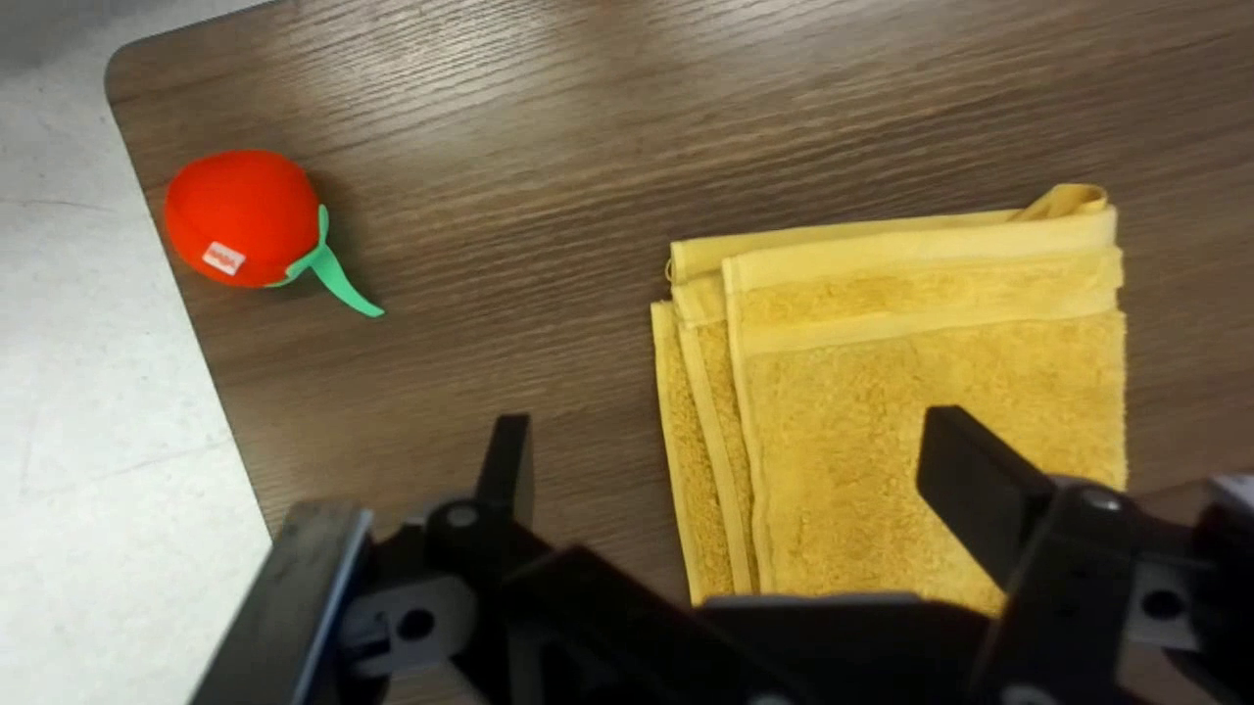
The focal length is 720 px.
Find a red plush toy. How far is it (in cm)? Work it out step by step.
Pixel: (245, 215)
Endpoints: (267, 288), (295, 162)
Size in the image = √((295 − 267)² + (288 − 162)²) = 129 px
True size ≈ 4.7 cm
Depth = focal length × true size / size in the image = 720 × 4.7 / 129 = 26.2 cm
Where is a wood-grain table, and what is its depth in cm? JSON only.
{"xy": [508, 176], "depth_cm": 28.4}
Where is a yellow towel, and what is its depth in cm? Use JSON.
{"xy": [902, 392], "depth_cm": 28.8}
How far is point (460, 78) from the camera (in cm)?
27.7
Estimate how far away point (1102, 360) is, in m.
0.282
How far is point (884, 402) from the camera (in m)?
0.290
